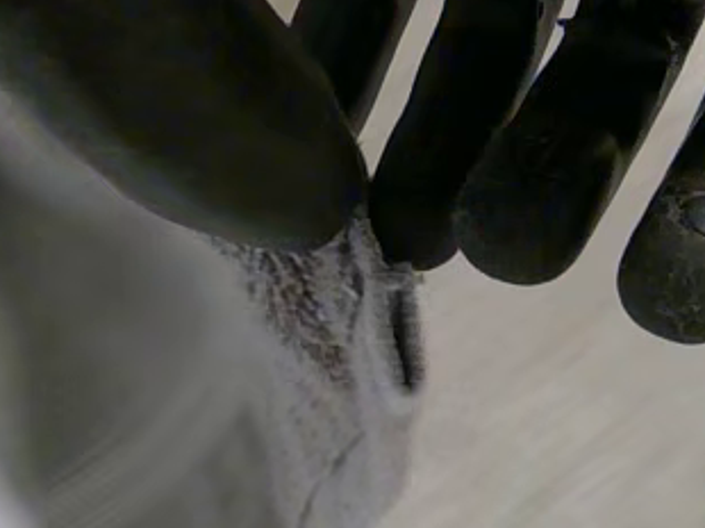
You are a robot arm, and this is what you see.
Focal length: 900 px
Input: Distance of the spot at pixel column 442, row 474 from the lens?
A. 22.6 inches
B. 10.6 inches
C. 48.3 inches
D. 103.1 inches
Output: A. 22.6 inches
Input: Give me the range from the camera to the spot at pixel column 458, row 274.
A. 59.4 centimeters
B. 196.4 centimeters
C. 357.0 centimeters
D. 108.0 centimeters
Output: A. 59.4 centimeters
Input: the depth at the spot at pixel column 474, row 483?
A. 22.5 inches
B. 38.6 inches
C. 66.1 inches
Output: A. 22.5 inches
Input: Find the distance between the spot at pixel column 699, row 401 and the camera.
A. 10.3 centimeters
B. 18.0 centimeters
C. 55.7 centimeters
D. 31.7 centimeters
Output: C. 55.7 centimeters
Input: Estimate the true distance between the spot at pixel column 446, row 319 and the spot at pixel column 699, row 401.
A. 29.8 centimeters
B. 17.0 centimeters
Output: B. 17.0 centimeters
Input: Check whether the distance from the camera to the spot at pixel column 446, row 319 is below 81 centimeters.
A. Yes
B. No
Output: A. Yes
